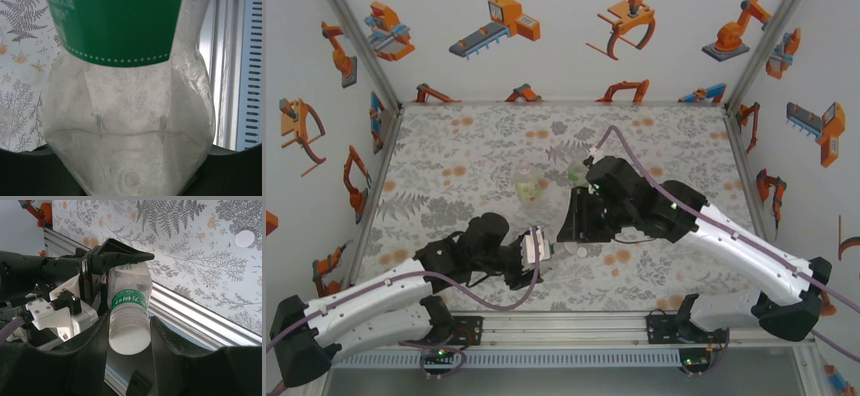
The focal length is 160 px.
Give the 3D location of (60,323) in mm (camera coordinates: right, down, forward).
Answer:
(-63, 23, 142)

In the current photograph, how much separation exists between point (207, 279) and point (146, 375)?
40.5cm

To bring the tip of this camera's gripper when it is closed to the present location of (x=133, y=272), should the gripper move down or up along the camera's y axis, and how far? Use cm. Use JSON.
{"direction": "up", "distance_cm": 5.0}

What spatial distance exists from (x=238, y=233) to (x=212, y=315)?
17.1 cm

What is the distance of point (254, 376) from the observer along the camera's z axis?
0.100 feet

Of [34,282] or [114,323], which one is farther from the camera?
[34,282]

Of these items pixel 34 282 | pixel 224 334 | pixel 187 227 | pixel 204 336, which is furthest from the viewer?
pixel 204 336

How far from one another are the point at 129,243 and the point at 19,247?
464 mm

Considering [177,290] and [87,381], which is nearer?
[87,381]

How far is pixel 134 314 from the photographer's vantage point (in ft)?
0.48

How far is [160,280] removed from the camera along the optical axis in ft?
1.35

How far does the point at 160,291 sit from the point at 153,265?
0.07 meters

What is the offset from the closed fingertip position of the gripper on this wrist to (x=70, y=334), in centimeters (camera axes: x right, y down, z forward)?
(-5.8, 1.7, 0.7)

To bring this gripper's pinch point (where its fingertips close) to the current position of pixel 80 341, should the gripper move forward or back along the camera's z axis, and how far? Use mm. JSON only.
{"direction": "back", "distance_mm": 65}

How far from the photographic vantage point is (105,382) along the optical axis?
0.77m

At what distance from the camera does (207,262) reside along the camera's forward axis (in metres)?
0.33

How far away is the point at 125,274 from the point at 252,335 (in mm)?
304

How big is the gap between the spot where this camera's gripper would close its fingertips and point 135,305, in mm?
16

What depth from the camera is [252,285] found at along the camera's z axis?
297mm

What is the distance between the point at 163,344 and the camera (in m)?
0.08

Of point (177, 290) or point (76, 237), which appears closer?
point (177, 290)

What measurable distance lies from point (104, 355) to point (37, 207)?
27.62 inches

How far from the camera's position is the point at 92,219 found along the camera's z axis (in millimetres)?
480

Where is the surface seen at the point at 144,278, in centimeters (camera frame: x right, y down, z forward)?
(1.6, -2.4, 20.2)

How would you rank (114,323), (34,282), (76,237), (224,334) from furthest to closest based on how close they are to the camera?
(76,237) > (224,334) > (34,282) > (114,323)

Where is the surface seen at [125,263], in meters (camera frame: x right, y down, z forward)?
(-0.008, -0.047, 0.222)

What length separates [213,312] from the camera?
1.172ft
